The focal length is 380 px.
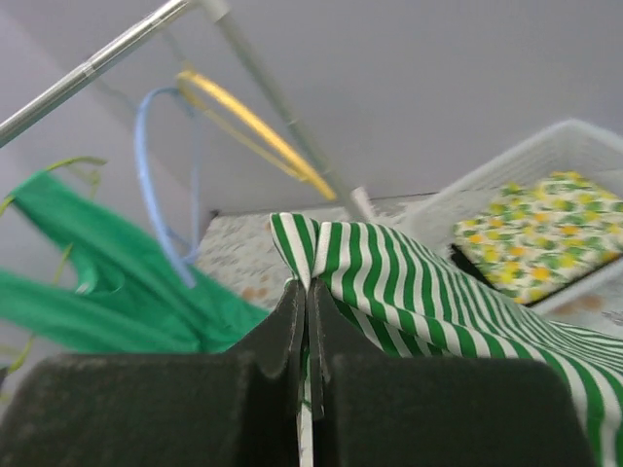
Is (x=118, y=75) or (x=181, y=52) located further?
(x=118, y=75)

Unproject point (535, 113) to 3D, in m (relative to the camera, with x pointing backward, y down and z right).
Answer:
(-0.631, -0.208, 0.373)

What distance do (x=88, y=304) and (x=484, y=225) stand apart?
2.153 feet

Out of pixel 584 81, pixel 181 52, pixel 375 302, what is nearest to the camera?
pixel 375 302

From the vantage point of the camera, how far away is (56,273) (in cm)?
78.6

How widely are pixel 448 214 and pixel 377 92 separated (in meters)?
0.25

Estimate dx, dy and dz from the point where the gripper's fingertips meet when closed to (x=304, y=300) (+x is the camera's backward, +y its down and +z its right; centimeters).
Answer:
(3.2, 0.0, -0.1)

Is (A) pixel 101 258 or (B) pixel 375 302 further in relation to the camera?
(A) pixel 101 258

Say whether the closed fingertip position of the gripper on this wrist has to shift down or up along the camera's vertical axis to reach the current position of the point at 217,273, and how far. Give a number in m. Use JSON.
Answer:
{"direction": "down", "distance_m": 0.072}

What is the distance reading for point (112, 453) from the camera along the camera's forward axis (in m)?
0.03

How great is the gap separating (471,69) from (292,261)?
0.59 metres

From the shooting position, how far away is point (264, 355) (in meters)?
0.08

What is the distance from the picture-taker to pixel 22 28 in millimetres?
758

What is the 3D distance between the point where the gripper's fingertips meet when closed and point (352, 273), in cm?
1.9

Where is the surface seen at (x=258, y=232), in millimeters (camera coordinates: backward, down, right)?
(-991, -15, -138)

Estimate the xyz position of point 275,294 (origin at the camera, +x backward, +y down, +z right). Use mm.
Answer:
(-839, 124, -79)

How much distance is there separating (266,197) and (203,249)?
0.22m

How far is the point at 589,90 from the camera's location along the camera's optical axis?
57.6cm

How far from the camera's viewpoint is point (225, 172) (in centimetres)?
100.3

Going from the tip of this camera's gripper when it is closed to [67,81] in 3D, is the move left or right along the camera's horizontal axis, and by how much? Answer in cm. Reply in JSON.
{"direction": "left", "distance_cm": 27.2}

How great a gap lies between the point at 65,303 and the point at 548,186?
0.80 metres

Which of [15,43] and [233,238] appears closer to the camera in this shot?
[15,43]

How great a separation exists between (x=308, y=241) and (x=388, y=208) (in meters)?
0.71

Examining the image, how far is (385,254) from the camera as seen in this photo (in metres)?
0.17

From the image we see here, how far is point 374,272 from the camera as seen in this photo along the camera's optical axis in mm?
159

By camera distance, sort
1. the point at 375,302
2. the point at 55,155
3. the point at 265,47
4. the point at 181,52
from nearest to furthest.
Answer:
the point at 375,302 → the point at 265,47 → the point at 181,52 → the point at 55,155

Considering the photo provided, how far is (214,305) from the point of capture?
79.2 cm
